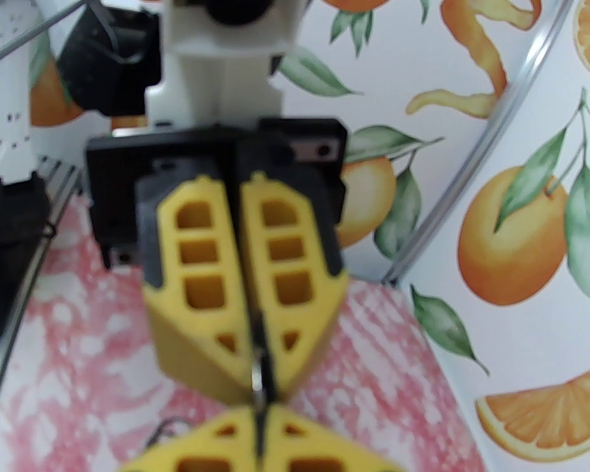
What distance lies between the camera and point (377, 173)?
84.3 centimetres

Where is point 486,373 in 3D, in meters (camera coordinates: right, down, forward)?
(0.355, 0.252, 0.690)

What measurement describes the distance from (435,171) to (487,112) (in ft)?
0.572

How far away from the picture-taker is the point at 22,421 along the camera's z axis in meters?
0.320

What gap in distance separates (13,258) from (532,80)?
0.962 meters

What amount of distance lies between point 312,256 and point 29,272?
1.629ft

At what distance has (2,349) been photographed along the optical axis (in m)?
0.367

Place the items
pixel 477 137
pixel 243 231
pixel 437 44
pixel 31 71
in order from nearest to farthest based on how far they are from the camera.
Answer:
pixel 243 231
pixel 31 71
pixel 437 44
pixel 477 137

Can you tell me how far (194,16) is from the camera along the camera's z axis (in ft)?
0.326

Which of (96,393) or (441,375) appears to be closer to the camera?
(96,393)

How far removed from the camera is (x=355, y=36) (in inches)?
26.32

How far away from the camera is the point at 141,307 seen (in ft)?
1.746

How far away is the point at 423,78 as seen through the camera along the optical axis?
73.7 cm

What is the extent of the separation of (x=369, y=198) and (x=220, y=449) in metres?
0.828

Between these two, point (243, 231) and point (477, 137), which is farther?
point (477, 137)

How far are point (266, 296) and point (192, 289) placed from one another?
20 millimetres

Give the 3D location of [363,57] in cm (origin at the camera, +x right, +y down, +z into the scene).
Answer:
(12.5, -31.0, 69.4)

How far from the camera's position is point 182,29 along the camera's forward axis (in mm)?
102

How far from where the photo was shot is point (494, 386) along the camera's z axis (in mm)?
660

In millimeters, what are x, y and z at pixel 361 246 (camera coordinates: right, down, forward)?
(149, 23, 944)

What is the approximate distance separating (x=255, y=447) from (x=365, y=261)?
0.917 metres

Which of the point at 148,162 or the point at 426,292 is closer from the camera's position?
the point at 148,162

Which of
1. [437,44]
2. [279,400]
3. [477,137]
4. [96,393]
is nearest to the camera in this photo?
[279,400]
